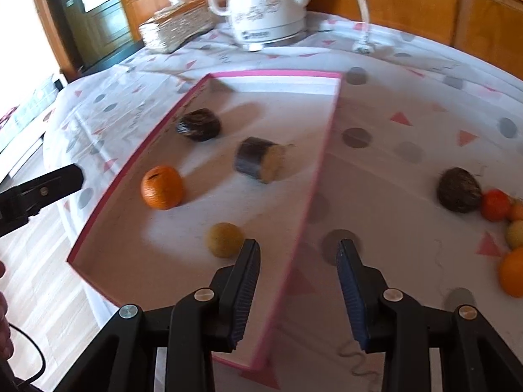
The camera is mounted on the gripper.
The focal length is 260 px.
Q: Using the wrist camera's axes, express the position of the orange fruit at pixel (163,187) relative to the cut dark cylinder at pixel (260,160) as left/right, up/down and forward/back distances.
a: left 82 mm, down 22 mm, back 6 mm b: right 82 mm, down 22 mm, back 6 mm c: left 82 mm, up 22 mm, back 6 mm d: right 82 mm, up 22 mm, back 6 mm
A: a: left 82 mm, down 22 mm, back 6 mm
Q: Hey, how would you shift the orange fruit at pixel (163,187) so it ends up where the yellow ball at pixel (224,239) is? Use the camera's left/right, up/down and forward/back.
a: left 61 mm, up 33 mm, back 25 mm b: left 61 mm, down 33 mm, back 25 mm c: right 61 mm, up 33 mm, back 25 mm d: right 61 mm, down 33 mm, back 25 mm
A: d: right 61 mm, down 33 mm, back 25 mm
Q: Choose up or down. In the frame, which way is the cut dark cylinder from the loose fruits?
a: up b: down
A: a: up
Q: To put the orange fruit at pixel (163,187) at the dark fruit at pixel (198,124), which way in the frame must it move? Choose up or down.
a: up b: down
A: a: up
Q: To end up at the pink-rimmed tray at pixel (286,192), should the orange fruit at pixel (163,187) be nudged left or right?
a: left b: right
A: b: right
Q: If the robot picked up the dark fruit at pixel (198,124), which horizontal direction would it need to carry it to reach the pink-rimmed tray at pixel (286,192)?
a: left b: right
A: b: right
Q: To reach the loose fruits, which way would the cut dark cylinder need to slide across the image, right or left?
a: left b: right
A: b: right
